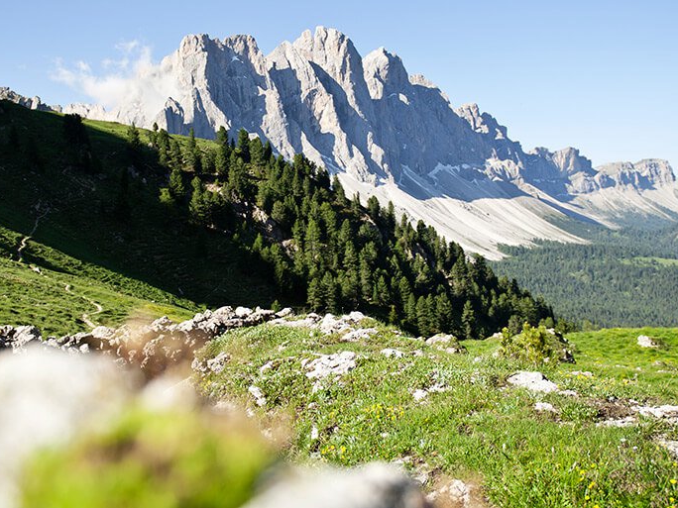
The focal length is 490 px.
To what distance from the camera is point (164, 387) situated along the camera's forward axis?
360cm

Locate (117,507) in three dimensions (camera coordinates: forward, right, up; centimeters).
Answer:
(195, -94, -107)

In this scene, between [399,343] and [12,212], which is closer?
[399,343]

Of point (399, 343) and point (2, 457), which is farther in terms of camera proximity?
point (399, 343)

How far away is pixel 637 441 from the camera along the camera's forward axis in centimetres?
1061

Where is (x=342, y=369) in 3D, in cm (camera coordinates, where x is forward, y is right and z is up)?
(1706, 2, -403)

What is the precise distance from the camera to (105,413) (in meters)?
2.46

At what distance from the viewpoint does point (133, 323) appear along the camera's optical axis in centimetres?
3753

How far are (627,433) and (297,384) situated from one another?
9.16 metres

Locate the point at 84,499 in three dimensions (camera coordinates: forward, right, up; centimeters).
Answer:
(194, -109, -105)

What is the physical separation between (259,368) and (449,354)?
7.46 m

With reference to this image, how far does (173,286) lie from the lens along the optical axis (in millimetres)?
72858

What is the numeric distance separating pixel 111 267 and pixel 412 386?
63.1 metres

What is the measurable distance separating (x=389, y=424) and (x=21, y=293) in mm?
41305

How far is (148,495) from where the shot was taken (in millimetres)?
2018

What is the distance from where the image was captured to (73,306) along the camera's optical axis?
42.4 m

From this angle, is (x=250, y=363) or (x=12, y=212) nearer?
(x=250, y=363)

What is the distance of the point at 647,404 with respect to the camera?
13.4 metres

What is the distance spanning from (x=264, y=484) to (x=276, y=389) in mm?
14602

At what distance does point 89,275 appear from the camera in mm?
60254

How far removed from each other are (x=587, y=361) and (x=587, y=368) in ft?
26.6

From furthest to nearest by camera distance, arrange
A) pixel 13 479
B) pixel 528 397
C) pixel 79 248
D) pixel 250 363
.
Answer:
pixel 79 248 → pixel 250 363 → pixel 528 397 → pixel 13 479

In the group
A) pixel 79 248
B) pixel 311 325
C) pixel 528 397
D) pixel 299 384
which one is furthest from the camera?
pixel 79 248
